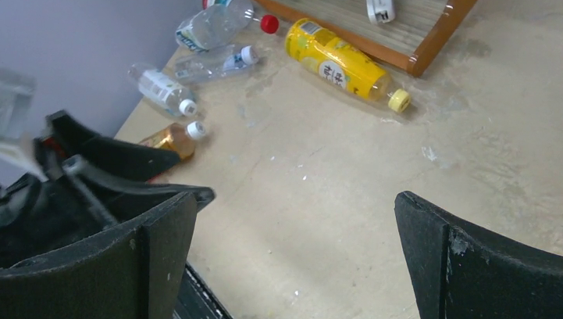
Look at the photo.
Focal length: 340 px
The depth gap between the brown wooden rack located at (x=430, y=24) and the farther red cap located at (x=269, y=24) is 0.123 m.
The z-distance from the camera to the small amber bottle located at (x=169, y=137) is 0.605 m.
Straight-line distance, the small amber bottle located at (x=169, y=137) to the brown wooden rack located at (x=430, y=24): 0.464 m.
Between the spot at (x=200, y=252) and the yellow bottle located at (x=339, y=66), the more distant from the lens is the spot at (x=200, y=252).
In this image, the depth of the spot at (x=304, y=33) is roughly 0.517 m.
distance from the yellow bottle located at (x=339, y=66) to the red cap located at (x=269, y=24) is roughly 0.199 m
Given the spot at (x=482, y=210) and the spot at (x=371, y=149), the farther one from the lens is the spot at (x=371, y=149).
